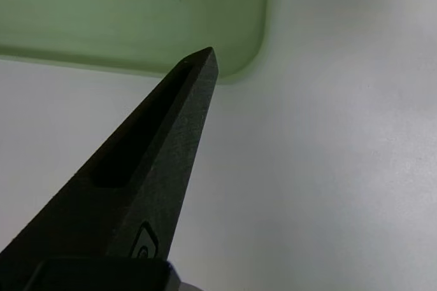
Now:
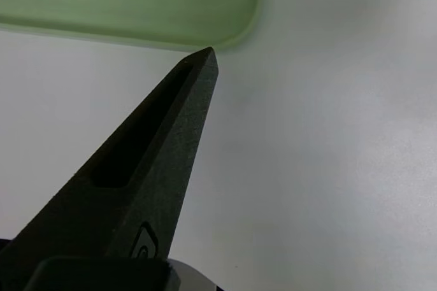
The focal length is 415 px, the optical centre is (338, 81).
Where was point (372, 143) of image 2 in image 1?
[378, 167]
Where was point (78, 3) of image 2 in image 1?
[90, 33]
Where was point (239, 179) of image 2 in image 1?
[248, 202]
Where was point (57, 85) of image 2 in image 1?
[70, 112]
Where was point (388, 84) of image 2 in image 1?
[393, 110]
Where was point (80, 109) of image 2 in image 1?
[93, 135]
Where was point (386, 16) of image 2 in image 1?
[391, 44]
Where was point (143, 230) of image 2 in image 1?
on the gripper
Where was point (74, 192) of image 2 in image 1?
on the gripper
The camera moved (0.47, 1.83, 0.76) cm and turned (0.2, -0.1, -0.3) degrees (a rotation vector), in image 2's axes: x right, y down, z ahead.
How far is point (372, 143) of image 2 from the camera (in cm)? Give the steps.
Same point in image 1: (378, 167)
Lens distortion: small
With the camera's turn undone = (378, 167) rotated by (-0.2, 0.1, 0.3) degrees = (378, 169)
Disparity in y = 169 - 143 = 26 px
Pixels from centre = 169 - 81 = 88 px
Depth = (focal length × move down - pixels from centre × move ahead) / disparity = (415 × 1.83 - 88 × 0.76) / 26 = (759.45 - 66.88) / 26 = 692.57 / 26 = 26.6 cm
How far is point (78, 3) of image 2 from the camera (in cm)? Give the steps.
Same point in image 1: (90, 33)
Lens distortion: small
With the camera's turn undone = (90, 33) rotated by (-0.2, 0.1, 0.3) degrees = (91, 33)
Disparity in y = 33 - 3 = 30 px
Pixels from centre = 33 - 81 = -48 px
Depth = (focal length × move down - pixels from centre × move ahead) / disparity = (415 × 1.83 - (-48) × 0.76) / 30 = (759.45 - (-36.48)) / 30 = 795.93 / 30 = 26.5 cm
